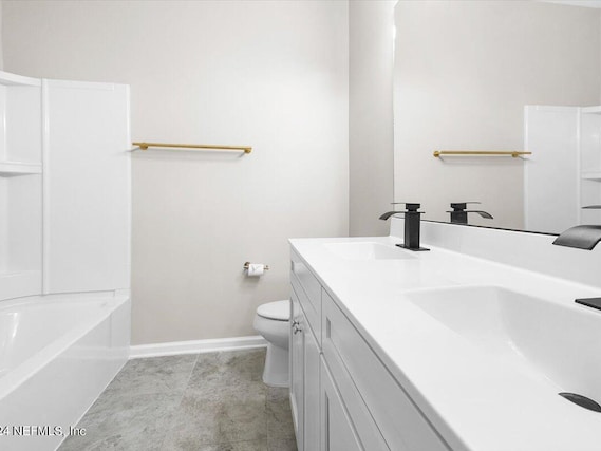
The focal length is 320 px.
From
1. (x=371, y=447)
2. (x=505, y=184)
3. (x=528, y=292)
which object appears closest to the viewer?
(x=371, y=447)

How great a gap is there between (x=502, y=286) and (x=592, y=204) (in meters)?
0.30

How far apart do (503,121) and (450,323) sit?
0.67 meters

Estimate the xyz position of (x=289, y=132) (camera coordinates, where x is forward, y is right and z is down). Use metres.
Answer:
(2.31, -0.07, -0.68)

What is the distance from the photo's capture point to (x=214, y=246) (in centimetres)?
227

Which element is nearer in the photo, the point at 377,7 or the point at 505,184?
the point at 505,184

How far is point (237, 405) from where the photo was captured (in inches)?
64.4

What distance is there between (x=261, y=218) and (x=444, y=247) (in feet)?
4.52

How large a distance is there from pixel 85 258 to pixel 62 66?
4.09 feet

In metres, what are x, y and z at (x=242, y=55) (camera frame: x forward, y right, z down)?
(2.25, -0.41, -1.20)

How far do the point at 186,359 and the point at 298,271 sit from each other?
1.36 meters

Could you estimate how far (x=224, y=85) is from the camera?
224 centimetres

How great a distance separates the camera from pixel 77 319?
1.98 meters

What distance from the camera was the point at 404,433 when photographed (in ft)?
1.17

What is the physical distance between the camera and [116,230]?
2.15 m

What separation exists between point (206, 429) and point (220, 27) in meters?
2.43

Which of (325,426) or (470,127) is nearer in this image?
(325,426)

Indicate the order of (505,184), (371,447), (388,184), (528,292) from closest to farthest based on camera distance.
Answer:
(371,447) < (528,292) < (505,184) < (388,184)

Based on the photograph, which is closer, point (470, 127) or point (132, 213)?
point (470, 127)

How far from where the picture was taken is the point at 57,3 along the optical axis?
2082mm

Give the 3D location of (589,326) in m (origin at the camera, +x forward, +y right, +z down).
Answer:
(0.51, 0.47, 0.17)

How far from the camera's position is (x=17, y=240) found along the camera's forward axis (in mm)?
2044

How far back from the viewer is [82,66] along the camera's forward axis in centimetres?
210
